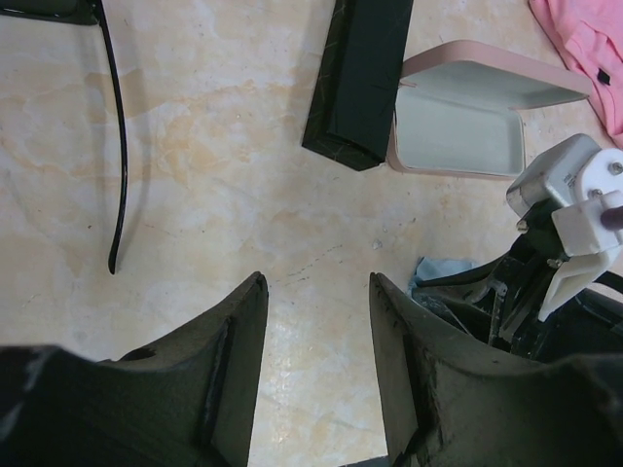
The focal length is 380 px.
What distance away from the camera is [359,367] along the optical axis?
28.7 cm

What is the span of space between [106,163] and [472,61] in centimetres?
23.6

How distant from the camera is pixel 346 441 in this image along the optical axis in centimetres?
27.8

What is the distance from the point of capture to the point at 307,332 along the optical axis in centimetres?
26.9

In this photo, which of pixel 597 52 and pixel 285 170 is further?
pixel 597 52

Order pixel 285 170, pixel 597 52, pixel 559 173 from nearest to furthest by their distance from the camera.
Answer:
pixel 559 173 < pixel 285 170 < pixel 597 52

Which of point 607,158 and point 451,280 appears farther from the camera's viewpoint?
point 451,280

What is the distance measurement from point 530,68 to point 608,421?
303mm

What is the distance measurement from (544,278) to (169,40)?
0.256 meters

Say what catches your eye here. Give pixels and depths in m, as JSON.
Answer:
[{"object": "pink case", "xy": [458, 126], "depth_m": 0.348}, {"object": "worktop", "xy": [243, 196], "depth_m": 0.254}]

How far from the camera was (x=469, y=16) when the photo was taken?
0.370 m

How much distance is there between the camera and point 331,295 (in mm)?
280

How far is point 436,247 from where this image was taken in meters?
0.331

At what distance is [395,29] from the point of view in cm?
27.8

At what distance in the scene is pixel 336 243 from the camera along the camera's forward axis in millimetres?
285

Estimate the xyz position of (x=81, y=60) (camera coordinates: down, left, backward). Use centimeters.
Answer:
(-9.9, 13.5, -21.5)

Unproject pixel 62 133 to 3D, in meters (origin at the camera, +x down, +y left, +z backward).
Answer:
(-0.056, 0.141, -0.209)

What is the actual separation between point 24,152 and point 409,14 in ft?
0.897
